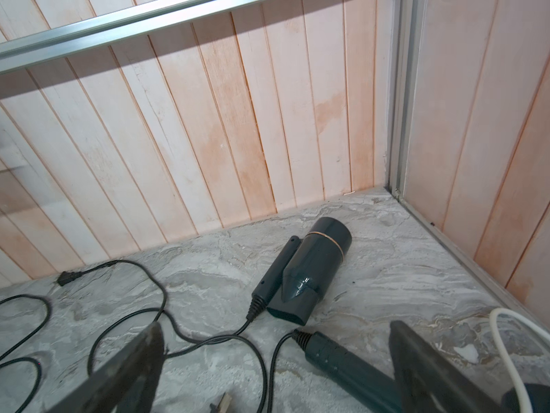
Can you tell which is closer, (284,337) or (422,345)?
(422,345)

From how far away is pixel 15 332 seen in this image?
0.449 m

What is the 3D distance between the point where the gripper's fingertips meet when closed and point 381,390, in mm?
200

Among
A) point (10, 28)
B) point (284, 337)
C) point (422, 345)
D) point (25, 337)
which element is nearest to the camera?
point (422, 345)

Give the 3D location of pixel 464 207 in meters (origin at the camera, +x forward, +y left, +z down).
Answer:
(0.373, -0.310, 0.000)

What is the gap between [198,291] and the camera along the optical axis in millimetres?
423

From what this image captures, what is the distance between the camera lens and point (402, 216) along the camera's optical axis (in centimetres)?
44.8

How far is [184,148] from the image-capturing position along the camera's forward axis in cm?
47.3

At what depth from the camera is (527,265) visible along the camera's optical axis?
0.296 m

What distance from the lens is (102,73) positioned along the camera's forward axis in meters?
0.402

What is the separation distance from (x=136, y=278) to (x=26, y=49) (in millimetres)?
398

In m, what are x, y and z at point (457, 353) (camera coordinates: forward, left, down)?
(0.260, -0.207, 0.155)

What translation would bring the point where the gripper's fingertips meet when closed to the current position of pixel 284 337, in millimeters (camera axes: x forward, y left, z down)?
(214, -10, 113)

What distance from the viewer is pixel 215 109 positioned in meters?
0.443

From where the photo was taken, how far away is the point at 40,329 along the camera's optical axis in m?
0.442

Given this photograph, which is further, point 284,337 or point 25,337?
point 25,337

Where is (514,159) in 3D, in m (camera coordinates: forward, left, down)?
(0.282, -0.298, -0.055)

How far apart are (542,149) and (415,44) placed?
0.239 meters

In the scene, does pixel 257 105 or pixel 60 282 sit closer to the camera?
pixel 257 105

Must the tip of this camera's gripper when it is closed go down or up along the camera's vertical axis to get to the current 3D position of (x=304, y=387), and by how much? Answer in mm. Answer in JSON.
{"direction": "down", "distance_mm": 147}

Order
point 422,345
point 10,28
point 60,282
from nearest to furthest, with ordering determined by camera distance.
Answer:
point 422,345 < point 10,28 < point 60,282

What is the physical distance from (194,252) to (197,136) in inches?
9.14

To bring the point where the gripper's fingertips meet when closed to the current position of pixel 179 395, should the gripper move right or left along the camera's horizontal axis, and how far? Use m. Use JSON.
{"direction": "left", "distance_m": 0.123}

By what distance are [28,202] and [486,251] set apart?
87.8cm

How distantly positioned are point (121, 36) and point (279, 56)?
24.7cm

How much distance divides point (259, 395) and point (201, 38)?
496 millimetres

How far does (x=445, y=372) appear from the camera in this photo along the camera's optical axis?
69 mm
